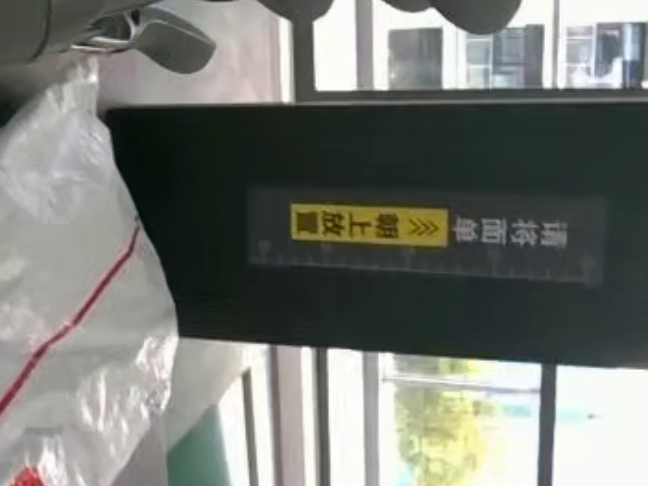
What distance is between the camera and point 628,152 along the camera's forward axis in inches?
14.52

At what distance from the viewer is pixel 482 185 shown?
0.39 metres

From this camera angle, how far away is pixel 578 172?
0.38 metres

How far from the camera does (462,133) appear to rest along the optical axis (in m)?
0.39

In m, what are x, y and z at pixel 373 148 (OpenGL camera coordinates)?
(0.025, 0.048, -0.398)

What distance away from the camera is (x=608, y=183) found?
0.37 m

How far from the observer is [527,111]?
37.7cm

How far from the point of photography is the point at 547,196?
381mm

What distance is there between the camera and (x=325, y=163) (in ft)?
1.34

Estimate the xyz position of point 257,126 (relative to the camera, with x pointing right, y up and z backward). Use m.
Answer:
(-0.035, 0.062, -0.417)

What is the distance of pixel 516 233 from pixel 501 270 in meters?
0.02

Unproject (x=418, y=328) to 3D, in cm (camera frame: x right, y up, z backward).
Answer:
(4.8, -4.2, -40.8)

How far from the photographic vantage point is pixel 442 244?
0.40 m
